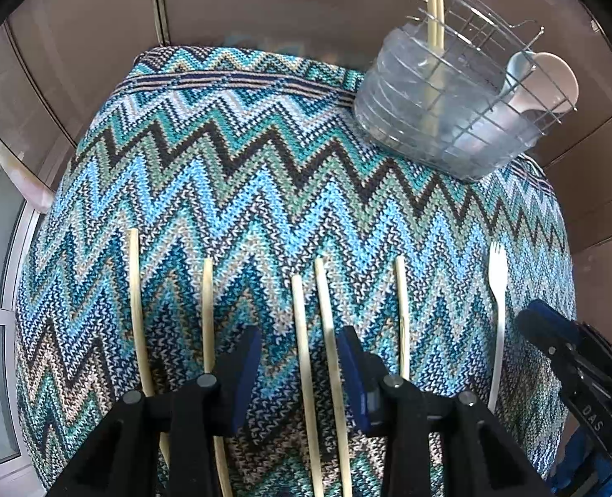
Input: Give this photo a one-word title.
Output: Utensils
Input: What's the camera depth reading for the basket at pixel column 450, row 109?
Output: 0.128 m from the camera.
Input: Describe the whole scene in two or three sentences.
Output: Several pale sticks that look like chopsticks and a white fork are laid out on a knitted-looking cloth with a zigzag pattern in blue, teal, white and dark tones. A wire and clear holder with more sticks and other utensils in it stands at the upper right. Dark gripper parts reach in from the bottom and right edges.
